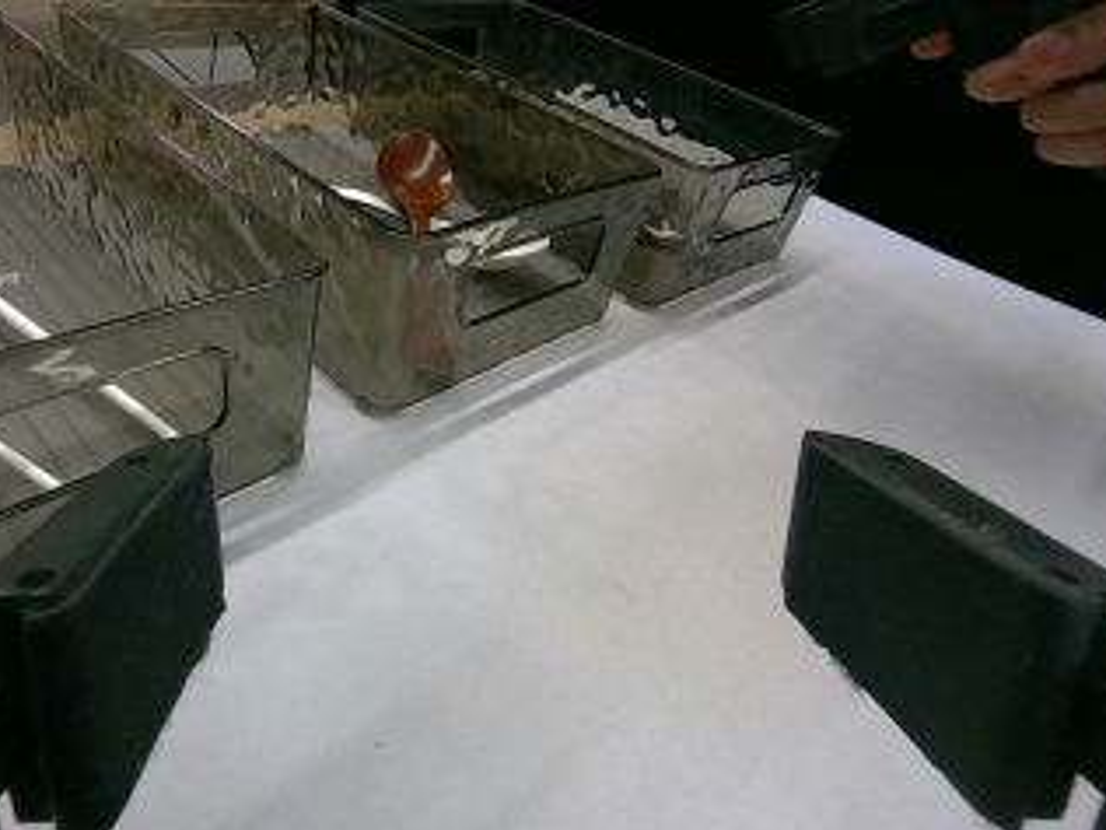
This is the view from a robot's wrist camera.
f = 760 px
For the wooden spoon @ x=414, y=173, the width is 0.034 meters.
